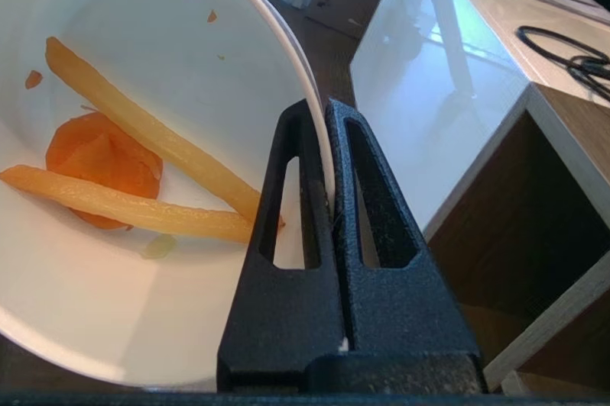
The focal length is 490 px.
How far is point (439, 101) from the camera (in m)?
0.658
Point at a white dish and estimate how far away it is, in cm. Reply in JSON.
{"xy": [21, 86], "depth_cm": 15.8}
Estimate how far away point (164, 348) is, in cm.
14.1
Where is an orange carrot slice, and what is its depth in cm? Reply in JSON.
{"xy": [101, 154], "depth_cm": 15.9}
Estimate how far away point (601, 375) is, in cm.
36.1
